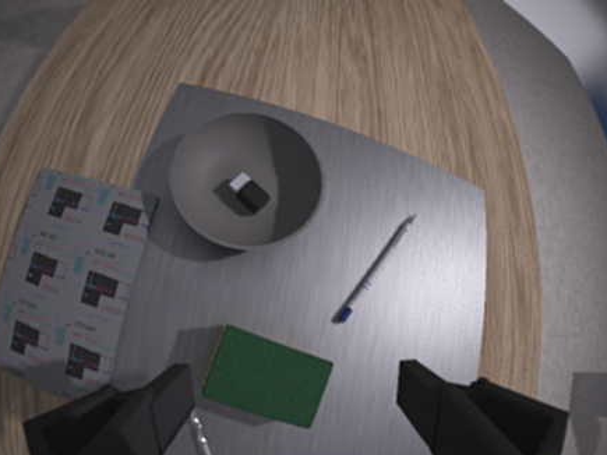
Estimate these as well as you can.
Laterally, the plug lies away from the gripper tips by 37 millimetres to the left.
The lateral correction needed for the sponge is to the left.
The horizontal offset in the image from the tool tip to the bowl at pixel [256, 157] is 36 millimetres to the left.
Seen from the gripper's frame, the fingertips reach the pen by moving 78 millimetres to the right, 45 millimetres up and 154 millimetres forward.
